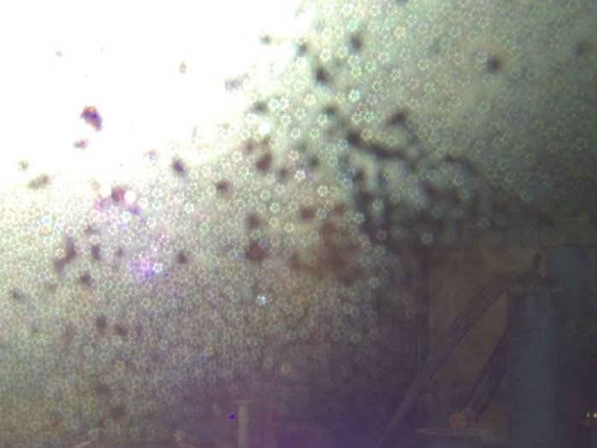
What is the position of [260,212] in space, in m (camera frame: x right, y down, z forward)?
(-0.88, -0.24, 18.67)

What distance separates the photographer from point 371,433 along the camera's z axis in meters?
13.4

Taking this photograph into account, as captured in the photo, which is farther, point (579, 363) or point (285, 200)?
point (285, 200)

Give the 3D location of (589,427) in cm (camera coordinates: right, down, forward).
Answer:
(215, 146, 644)

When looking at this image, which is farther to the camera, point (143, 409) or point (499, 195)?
point (499, 195)

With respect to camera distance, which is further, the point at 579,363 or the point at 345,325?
the point at 345,325

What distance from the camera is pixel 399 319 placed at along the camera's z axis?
19.1m

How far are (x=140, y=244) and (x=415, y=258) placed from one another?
7599 mm

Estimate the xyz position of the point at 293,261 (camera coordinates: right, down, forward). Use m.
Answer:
(-0.15, 0.87, 20.42)

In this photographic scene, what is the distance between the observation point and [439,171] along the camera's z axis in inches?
610

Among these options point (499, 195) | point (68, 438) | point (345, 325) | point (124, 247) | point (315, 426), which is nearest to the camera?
point (68, 438)

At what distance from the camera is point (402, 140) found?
43.9 ft

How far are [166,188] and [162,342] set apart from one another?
316 cm

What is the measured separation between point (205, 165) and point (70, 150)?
2.43m

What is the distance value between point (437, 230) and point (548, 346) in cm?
1268

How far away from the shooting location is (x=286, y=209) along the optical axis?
60.0 feet

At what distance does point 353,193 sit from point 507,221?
361cm

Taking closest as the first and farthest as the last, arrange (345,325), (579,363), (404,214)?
(579,363)
(404,214)
(345,325)

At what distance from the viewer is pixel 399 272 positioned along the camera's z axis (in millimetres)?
19222

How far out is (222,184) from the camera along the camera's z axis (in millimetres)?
16696

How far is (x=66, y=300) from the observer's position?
49.2 ft

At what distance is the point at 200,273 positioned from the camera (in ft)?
70.9

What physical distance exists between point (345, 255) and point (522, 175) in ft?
18.1
